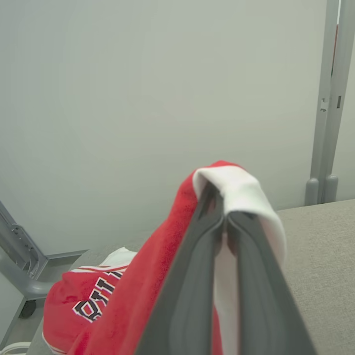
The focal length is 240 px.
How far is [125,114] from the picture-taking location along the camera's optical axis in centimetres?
65.3

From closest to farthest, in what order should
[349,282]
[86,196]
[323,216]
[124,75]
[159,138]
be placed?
[349,282], [323,216], [124,75], [159,138], [86,196]

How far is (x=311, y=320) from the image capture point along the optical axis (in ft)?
0.95

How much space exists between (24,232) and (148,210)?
0.42 m

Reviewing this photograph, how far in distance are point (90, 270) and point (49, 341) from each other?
0.09 meters

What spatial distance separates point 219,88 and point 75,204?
0.57m

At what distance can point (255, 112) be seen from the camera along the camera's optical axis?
2.048 ft

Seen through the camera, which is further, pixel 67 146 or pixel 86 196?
pixel 86 196

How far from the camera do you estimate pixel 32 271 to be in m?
0.86

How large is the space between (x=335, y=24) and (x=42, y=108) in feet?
2.46

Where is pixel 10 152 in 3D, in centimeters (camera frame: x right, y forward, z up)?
(-46.4, 73.1, 7.2)

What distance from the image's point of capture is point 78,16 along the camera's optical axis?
0.54 metres

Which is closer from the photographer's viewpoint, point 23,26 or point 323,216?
point 323,216

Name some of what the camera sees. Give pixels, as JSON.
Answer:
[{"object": "red garment", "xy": [130, 296]}]

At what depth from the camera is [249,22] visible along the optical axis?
0.52 metres

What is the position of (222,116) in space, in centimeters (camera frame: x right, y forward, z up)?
(12.1, 63.6, 16.5)

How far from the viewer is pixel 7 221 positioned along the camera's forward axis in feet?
2.63

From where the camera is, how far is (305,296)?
0.32 meters
